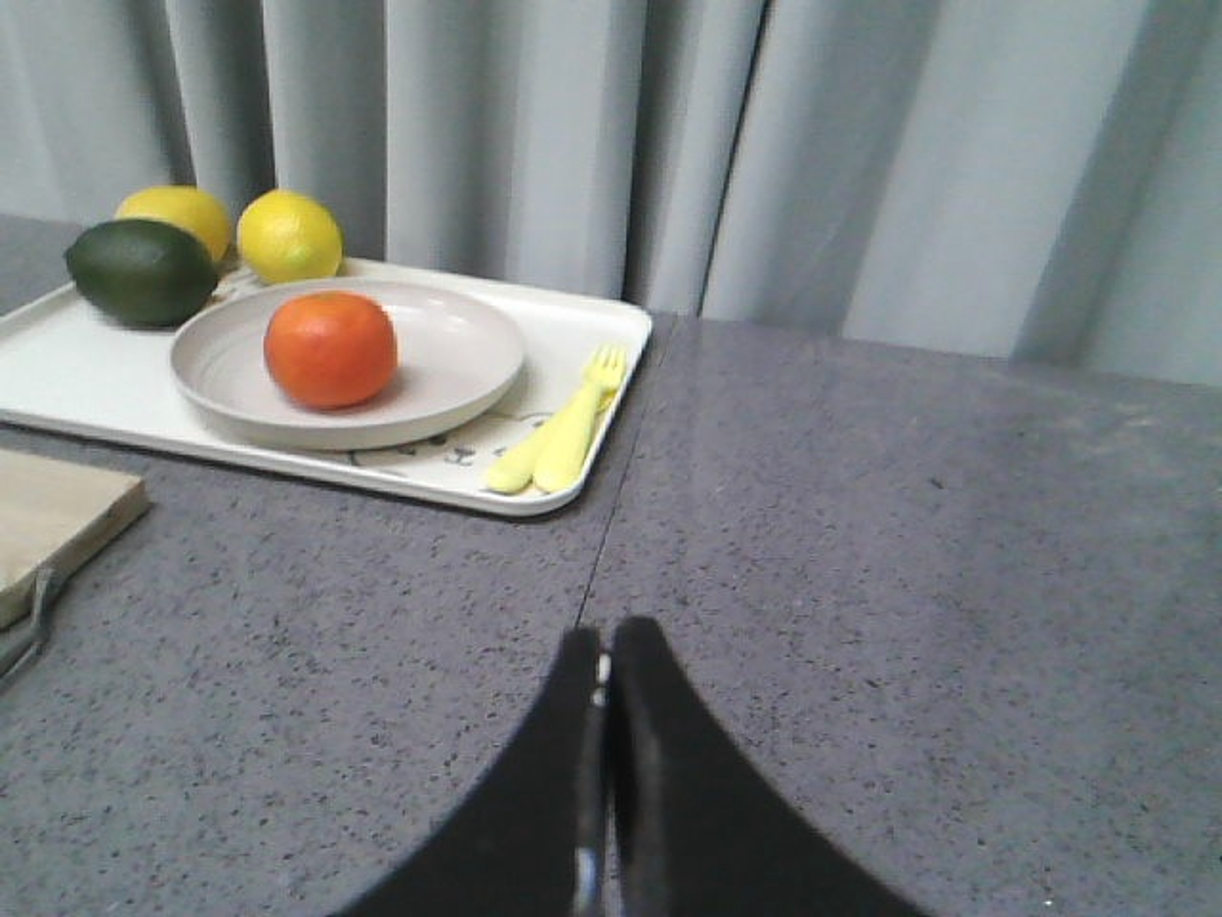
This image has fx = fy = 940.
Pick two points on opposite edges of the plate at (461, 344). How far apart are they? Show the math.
True size ≈ 19.3 cm
Edges: (170, 363), (522, 363)
Size in the image = 522 - 170 = 352 px
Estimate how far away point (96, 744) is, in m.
0.324
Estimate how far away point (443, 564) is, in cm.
42.3
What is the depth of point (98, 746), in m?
0.323
